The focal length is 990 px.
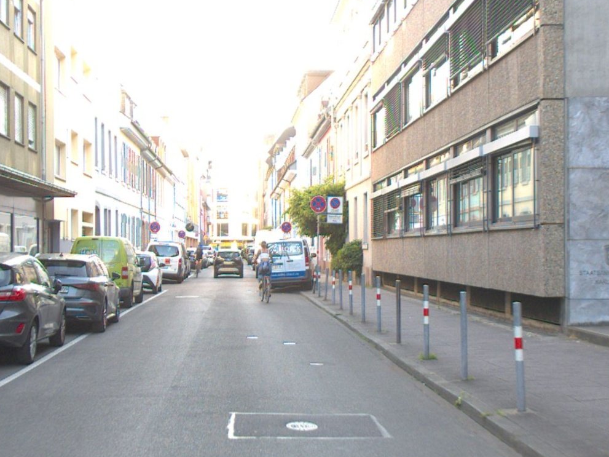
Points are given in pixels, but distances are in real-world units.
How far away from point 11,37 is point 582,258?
1888 cm

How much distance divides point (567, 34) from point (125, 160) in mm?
43738

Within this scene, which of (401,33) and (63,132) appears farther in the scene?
(63,132)

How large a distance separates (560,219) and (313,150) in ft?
168

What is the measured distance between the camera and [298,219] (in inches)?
1831

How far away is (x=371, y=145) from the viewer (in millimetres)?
37693

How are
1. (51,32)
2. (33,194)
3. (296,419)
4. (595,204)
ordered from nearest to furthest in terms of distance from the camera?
(296,419) → (595,204) → (33,194) → (51,32)

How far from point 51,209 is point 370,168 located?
1207 cm

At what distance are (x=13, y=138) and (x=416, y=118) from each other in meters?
11.6

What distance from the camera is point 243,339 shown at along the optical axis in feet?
57.3

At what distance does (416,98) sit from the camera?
28.3m

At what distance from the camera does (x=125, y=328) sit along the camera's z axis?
19812mm

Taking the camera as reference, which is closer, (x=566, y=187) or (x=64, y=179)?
(x=566, y=187)

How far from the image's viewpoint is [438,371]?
1240 centimetres

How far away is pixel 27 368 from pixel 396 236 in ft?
63.3

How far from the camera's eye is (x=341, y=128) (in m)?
49.4

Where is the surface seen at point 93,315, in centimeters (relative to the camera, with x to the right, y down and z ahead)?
(-390, 153, 1819)

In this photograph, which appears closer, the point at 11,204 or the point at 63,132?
the point at 11,204

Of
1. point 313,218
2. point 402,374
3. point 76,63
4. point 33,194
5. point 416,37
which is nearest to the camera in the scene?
point 402,374

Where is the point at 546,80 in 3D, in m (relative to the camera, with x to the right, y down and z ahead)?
(3.91, -2.28, 16.17)

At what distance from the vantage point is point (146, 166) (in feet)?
234

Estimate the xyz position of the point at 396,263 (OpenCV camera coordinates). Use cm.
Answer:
(292, 106, 3169)

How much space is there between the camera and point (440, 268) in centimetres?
2473
